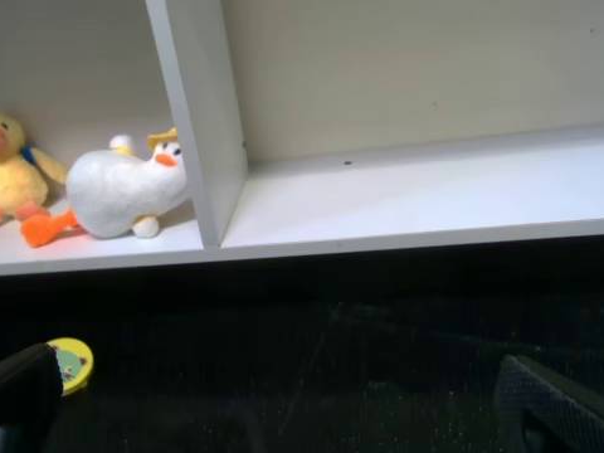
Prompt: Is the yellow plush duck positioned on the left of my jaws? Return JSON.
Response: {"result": true}

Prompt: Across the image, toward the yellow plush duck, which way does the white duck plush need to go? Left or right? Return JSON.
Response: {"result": "left"}

